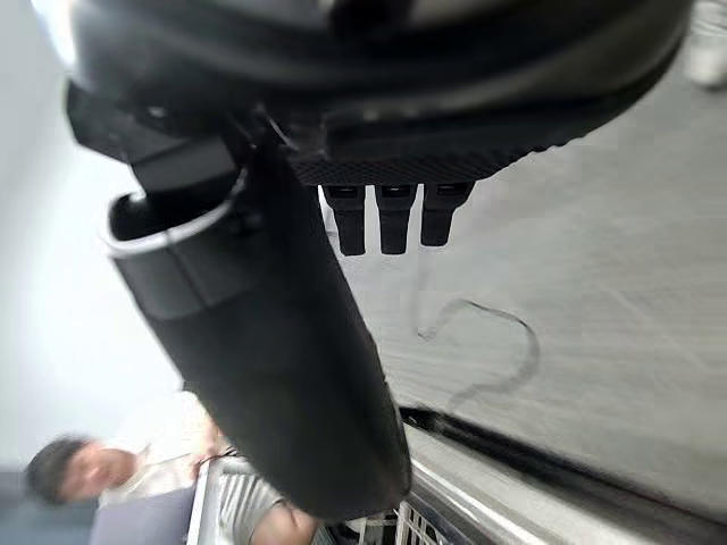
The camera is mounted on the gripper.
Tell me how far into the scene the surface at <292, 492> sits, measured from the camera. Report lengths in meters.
0.072

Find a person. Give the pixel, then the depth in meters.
<74, 475>, 1.129 m

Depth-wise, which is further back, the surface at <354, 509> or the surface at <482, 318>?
surface at <482, 318>

